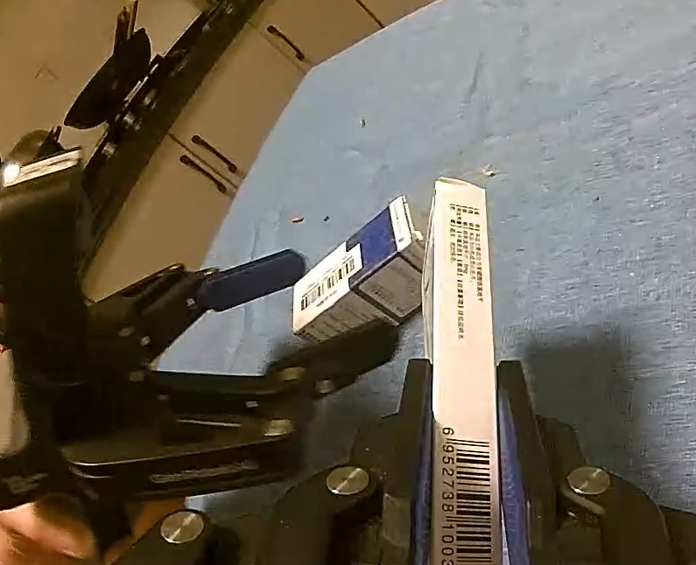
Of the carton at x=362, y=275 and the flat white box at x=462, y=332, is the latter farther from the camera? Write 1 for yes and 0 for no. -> 0
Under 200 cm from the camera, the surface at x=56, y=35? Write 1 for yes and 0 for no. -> 1
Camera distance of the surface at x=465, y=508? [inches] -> Somewhere near 3.7 in.
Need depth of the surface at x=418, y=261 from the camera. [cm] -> It's about 23.1 cm away.
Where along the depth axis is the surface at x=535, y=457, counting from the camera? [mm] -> It's 83 mm away.
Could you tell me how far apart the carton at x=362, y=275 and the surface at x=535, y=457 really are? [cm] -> approx 16.1 cm
